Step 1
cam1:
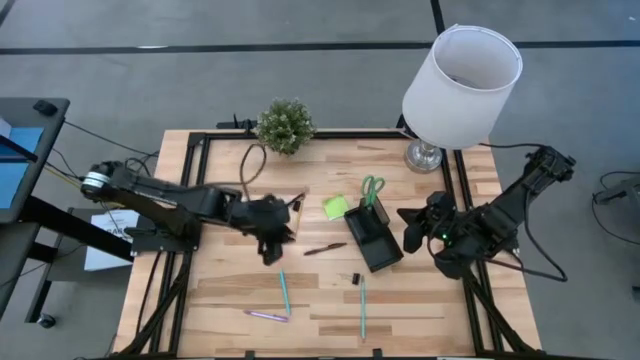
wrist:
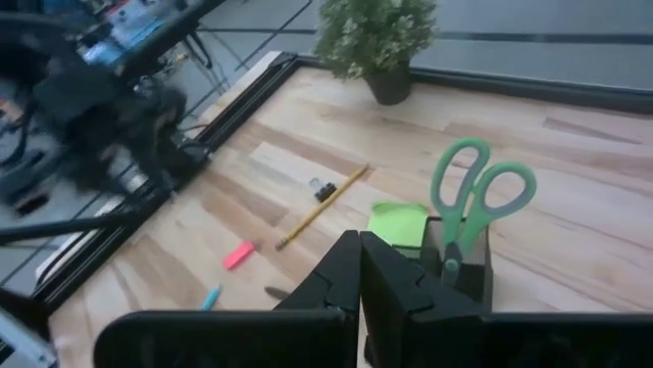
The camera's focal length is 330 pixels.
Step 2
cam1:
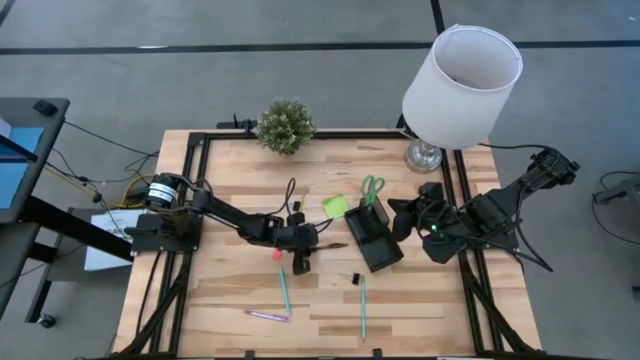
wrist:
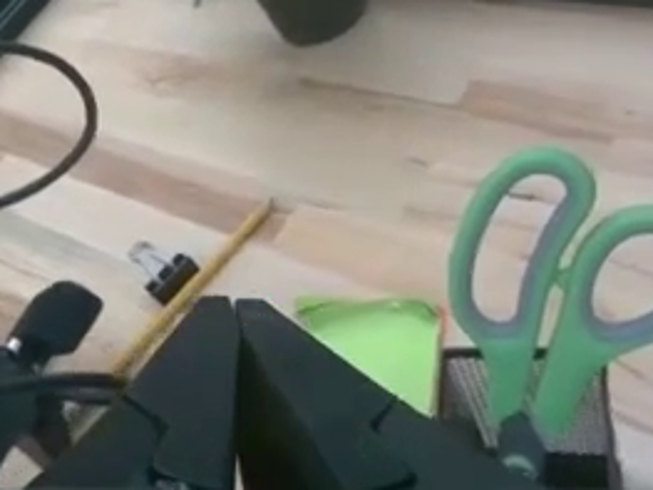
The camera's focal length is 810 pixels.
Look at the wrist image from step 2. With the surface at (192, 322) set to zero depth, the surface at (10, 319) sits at 16.5 inches.
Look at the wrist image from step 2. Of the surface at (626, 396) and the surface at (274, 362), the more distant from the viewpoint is the surface at (626, 396).
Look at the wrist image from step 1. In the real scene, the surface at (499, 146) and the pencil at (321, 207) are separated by 10.3 inches, point to point.
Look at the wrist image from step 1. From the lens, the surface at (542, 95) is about 18.2 inches away.
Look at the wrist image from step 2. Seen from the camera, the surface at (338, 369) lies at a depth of 3.4 inches.
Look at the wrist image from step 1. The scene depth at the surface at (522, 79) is 19.0 inches.
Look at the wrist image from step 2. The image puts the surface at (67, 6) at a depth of 28.3 inches.
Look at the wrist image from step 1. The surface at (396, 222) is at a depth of 17.2 inches.
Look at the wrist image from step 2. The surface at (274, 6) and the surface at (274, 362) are 19.7 inches apart.
